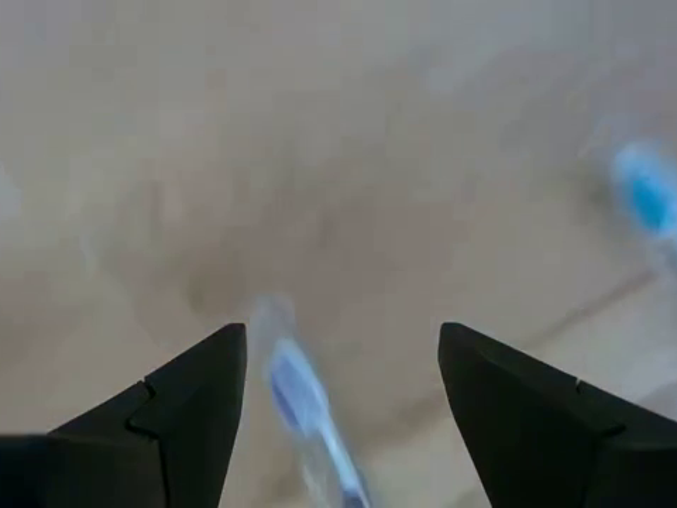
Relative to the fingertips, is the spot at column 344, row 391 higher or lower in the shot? lower
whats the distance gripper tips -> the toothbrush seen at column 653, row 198 13.2 centimetres
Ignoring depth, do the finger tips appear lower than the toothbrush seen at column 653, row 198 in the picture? yes
